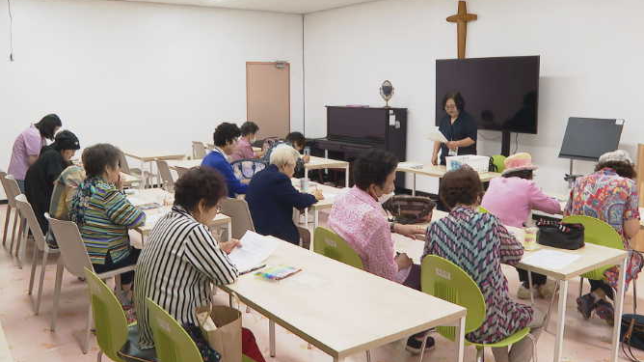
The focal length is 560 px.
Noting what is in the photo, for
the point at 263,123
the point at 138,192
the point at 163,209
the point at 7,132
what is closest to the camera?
the point at 163,209

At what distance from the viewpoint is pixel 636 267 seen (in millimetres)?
3522

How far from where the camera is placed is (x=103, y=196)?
10.7 ft

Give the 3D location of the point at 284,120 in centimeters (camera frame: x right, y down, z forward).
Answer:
(-67, -110, 1013)

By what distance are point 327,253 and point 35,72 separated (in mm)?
6631

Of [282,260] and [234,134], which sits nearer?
[282,260]

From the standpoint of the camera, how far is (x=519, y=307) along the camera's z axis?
8.41 feet

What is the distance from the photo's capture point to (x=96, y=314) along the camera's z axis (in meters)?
2.29

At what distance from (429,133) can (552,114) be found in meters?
1.46

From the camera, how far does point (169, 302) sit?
214 cm

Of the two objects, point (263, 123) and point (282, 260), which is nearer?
point (282, 260)

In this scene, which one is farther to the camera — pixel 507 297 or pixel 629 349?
pixel 629 349

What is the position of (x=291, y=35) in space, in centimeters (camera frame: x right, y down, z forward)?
(-54, -259, 997)

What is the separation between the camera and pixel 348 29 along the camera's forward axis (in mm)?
8942

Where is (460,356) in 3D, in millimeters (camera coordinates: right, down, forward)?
(513, 650, 2075)

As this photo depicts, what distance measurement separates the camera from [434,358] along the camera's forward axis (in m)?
3.21

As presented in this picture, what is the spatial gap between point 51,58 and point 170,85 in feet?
5.67

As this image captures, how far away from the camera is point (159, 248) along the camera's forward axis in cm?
215

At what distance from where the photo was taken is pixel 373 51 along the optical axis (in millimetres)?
8457

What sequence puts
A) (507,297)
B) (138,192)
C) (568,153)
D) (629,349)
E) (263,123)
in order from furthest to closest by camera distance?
(263,123) → (568,153) → (138,192) → (629,349) → (507,297)

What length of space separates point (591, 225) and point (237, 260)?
7.06ft

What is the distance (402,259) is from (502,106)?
3.84 meters

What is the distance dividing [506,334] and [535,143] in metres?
4.28
